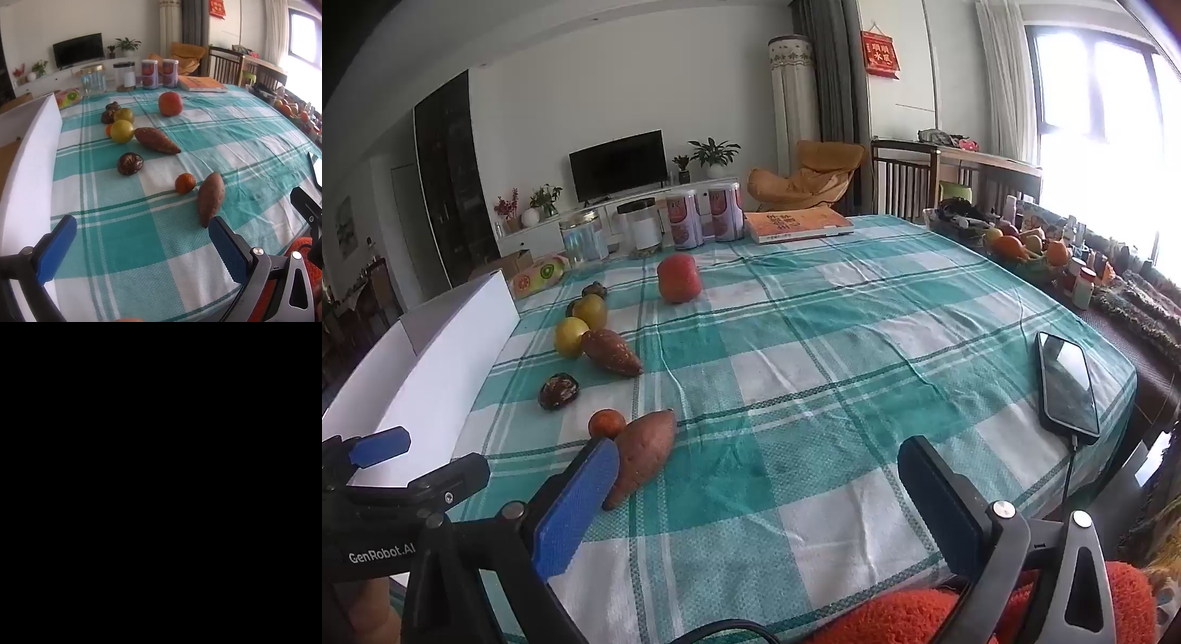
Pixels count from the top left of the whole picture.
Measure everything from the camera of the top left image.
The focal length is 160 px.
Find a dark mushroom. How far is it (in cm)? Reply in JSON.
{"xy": [130, 163], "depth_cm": 26.5}
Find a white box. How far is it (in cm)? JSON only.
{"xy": [33, 160], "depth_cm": 19.9}
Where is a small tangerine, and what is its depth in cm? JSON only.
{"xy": [185, 183], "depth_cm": 22.3}
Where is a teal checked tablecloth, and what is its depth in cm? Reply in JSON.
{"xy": [144, 238], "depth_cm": 19.6}
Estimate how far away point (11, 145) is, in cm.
35.9
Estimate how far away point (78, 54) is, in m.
2.048
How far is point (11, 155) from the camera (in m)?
0.326
